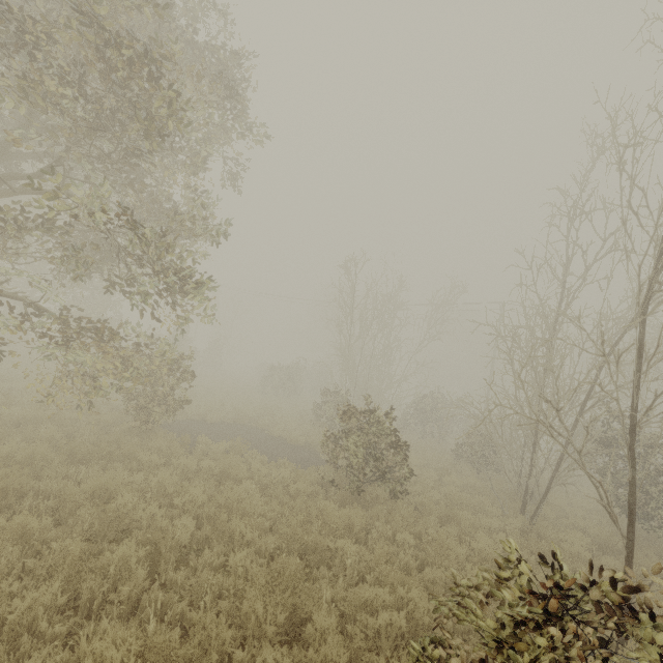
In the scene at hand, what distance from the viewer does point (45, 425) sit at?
8.66 meters

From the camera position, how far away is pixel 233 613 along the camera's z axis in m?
4.29

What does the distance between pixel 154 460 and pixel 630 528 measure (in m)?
9.28

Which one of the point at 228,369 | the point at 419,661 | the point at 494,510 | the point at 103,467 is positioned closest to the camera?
the point at 419,661

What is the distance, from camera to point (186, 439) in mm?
9766

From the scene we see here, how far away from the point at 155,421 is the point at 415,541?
8049 mm

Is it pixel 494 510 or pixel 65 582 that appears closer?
pixel 65 582

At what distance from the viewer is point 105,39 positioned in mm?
5434

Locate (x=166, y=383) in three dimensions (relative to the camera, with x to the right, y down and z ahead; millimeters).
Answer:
(-4992, 1581, 10016)

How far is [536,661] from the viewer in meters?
2.07

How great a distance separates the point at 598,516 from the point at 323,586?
11.6m

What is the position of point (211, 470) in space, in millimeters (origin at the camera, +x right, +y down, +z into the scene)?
(-3138, 3655, 8695)

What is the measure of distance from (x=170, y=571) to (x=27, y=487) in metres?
3.07

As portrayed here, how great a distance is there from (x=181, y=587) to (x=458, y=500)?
788 cm

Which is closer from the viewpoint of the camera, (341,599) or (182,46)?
(341,599)

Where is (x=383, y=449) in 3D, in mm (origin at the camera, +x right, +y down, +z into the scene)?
(1569, 3527, 9945)

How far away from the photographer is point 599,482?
17.9ft

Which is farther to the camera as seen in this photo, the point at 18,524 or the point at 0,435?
the point at 0,435

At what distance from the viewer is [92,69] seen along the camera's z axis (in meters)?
6.08

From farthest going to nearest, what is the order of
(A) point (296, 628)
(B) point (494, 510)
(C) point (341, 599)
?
(B) point (494, 510), (C) point (341, 599), (A) point (296, 628)

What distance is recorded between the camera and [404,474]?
29.6 feet

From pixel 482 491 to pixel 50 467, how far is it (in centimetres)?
1262

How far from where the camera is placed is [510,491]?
12250mm
